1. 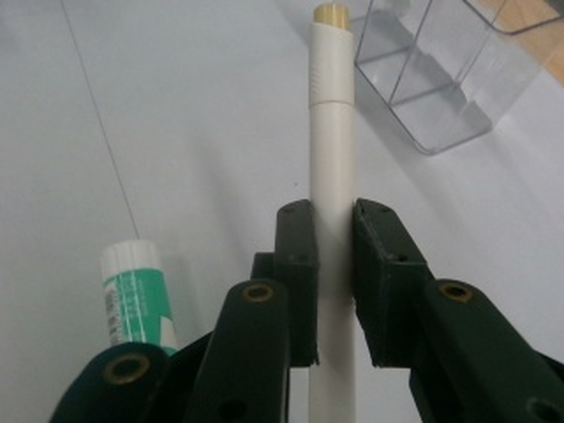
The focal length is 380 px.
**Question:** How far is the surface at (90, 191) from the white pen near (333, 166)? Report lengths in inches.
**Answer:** The Euclidean distance from the surface at (90, 191) to the white pen near (333, 166) measures 6.3 inches.

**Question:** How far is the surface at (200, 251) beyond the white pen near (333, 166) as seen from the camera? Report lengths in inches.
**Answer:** Compared with the white pen near (333, 166), the surface at (200, 251) is farther from the lens by 4.0 inches.

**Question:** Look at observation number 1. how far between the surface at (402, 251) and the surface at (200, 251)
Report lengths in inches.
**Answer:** A straight line from the surface at (402, 251) to the surface at (200, 251) would be 5.2 inches long.

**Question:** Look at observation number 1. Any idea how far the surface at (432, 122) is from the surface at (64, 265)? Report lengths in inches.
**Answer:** Going straight from the surface at (432, 122) to the surface at (64, 265) covers 8.1 inches.

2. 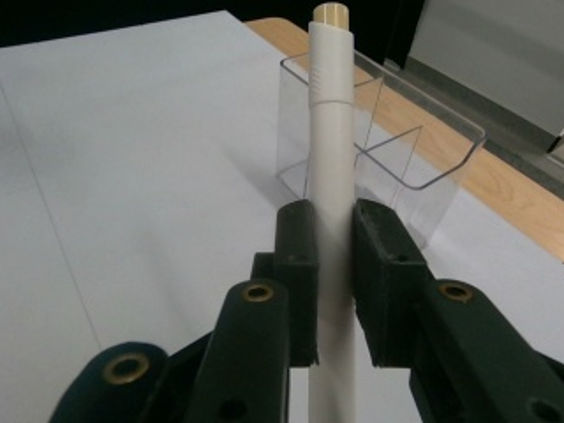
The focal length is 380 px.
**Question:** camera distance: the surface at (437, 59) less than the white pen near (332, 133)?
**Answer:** no

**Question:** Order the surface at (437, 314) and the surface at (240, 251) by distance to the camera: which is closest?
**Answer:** Between the surface at (437, 314) and the surface at (240, 251), the lens is nearest to the surface at (437, 314).

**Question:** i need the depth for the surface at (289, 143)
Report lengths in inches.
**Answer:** From the viewpoint of this photo, the surface at (289, 143) is 11.2 inches away.

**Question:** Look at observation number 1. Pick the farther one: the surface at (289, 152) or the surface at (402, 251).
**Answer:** Of the surface at (289, 152) and the surface at (402, 251), the more remote from the camera is the surface at (289, 152).

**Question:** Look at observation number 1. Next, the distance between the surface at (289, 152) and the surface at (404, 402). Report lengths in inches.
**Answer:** The surface at (404, 402) lies at a distance from the surface at (289, 152) of about 5.5 inches.

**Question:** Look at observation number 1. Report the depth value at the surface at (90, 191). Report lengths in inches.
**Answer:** From the look of it, the surface at (90, 191) is 8.1 inches from the camera.

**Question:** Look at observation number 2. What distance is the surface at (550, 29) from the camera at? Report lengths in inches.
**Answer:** The camera sees the surface at (550, 29) at a depth of 49.7 inches.

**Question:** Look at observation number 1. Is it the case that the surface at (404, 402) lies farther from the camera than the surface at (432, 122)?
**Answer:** no

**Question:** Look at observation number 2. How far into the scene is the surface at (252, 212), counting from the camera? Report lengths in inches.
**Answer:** The picture puts the surface at (252, 212) at a depth of 11.7 inches.

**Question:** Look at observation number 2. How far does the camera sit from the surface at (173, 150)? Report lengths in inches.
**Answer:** The depth of the surface at (173, 150) is 13.4 inches.

